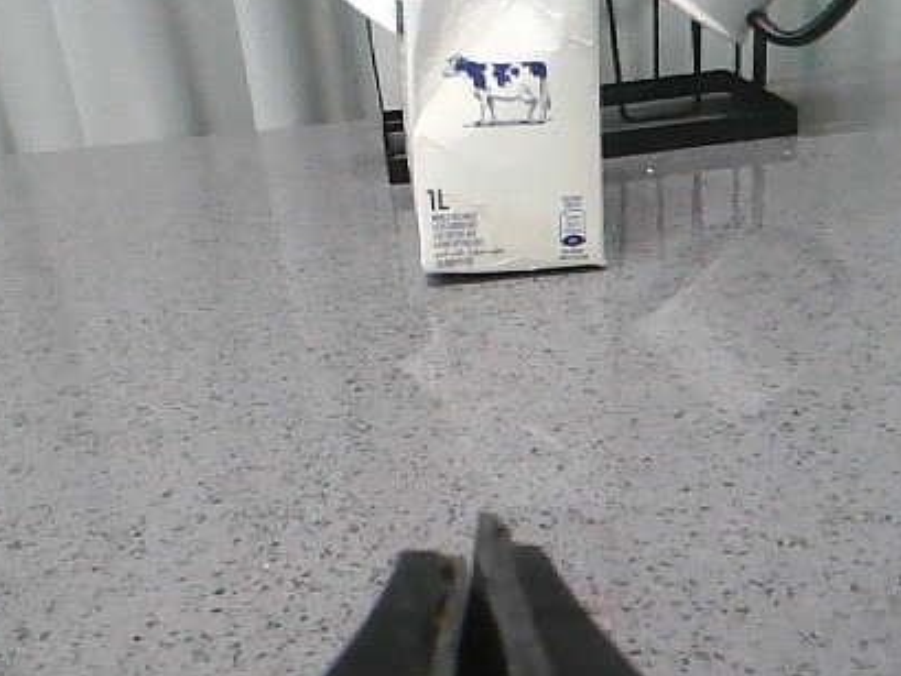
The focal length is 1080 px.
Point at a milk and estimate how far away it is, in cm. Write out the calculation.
Position in the image: (498, 1)
Endpoints: (404, 83), (598, 75)
Size in the image = √((598 - 404)² + (83 - 75)²) = 194 px
True size ≈ 7.1 cm
Distance = focal length · true size / size in the image = 1080 · 7.1 / 194 = 39.5 cm
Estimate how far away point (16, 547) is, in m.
0.287
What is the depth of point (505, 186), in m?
0.412
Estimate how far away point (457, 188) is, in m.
0.412
